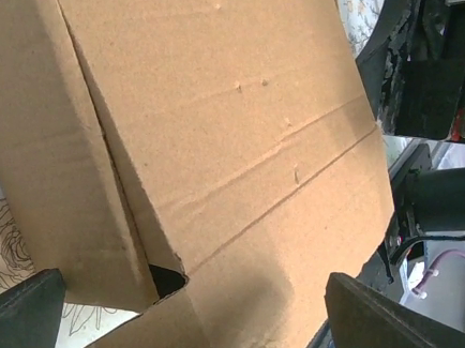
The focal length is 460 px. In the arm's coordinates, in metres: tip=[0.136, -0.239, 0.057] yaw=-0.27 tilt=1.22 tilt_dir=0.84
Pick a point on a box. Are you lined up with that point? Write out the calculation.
Box: pixel (159, 73)
Where the gripper would land if it went straight down: (197, 280)
Gap right in the image ≈ -0.026 m
Gap up in the image ≈ 0.058 m
Image right, in the arm's axes = (cos(yaw), sin(yaw)) = (cos(-0.27), sin(-0.27)) = (0.964, -0.267)
Image up, in the arm's axes = (-sin(yaw), cos(yaw)) = (0.267, 0.964)
Move = gap right * image right + gap up * image up = -0.026 * (0.964, -0.267) + 0.058 * (0.267, 0.964) = (-0.010, 0.063) m
Target = tip + move = (0.136, -0.239) + (-0.010, 0.063) = (0.126, -0.176) m
Distance to move = sqrt((-0.010)^2 + 0.063^2) = 0.064 m
Lined up (within 0.02 m)? 0.064 >= 0.02, so no
